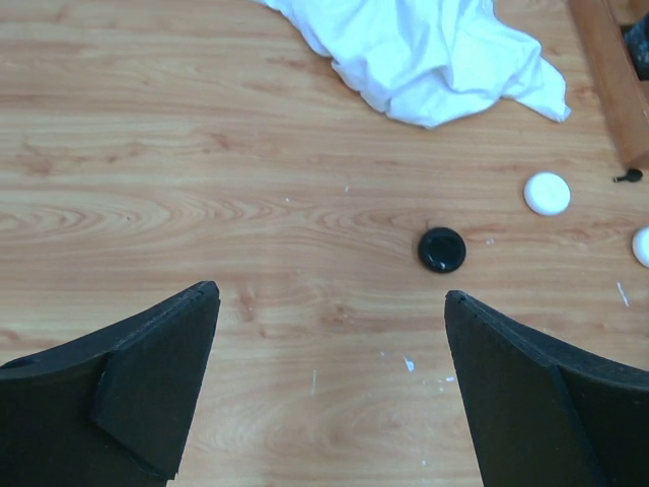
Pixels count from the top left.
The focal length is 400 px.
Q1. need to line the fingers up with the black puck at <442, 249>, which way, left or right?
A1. right

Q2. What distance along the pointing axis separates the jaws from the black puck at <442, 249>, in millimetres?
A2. around 177 mm

